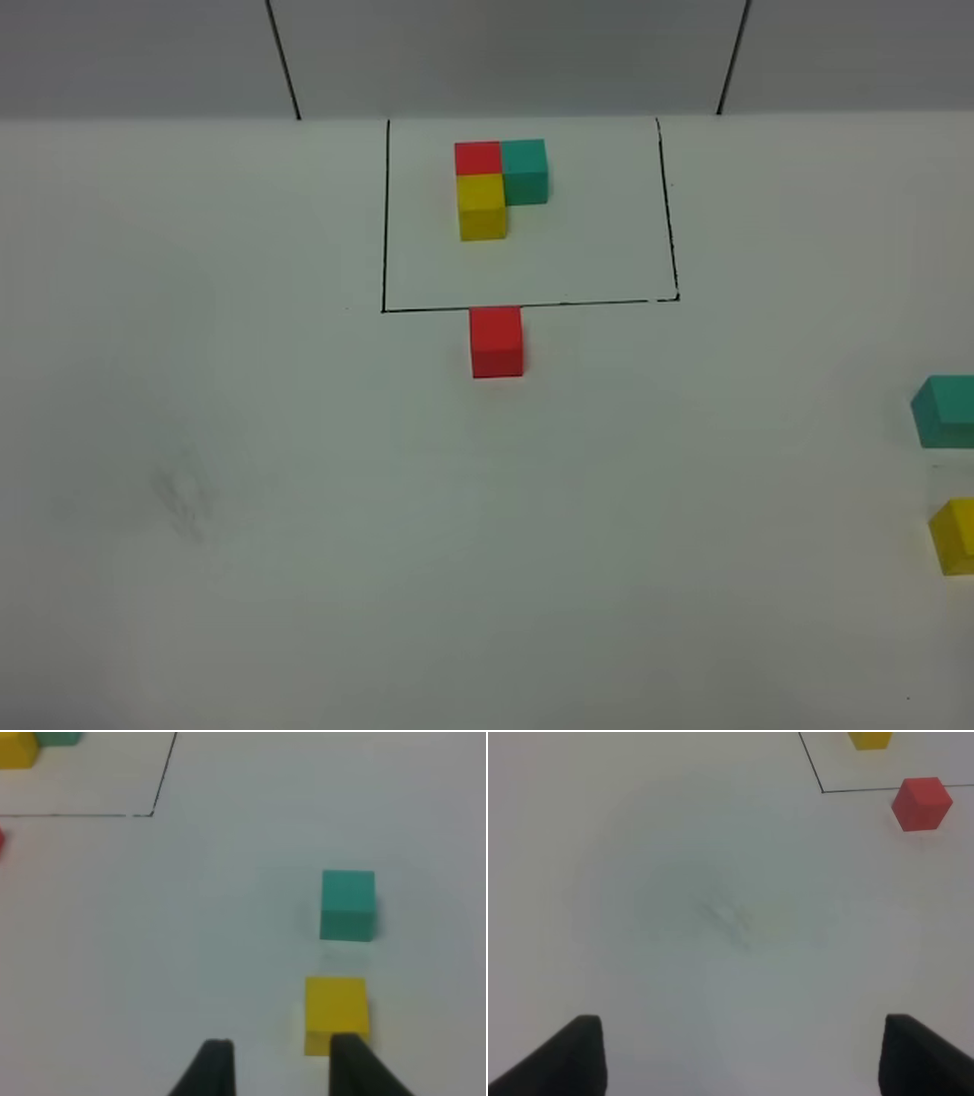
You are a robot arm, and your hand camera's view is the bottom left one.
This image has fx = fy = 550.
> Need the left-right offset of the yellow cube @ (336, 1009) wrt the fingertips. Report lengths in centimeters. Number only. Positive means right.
5.5
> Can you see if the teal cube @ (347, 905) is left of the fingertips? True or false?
False
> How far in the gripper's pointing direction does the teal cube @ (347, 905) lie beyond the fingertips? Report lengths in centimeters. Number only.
28.1
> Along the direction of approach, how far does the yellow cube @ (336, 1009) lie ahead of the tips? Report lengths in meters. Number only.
0.211
